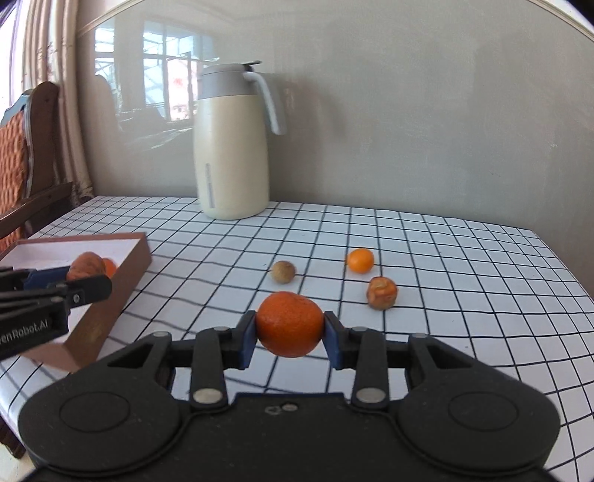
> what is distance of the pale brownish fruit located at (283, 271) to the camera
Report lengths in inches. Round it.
approximately 12 inches
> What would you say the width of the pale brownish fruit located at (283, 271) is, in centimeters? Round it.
approximately 3 centimeters
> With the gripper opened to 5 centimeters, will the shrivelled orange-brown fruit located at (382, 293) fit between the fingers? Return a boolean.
true
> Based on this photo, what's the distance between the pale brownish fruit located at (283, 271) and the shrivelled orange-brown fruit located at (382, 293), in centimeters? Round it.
approximately 11 centimeters
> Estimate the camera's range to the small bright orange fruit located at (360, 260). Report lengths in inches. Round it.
approximately 13 inches
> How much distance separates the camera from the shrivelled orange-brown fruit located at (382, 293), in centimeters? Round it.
approximately 27 centimeters
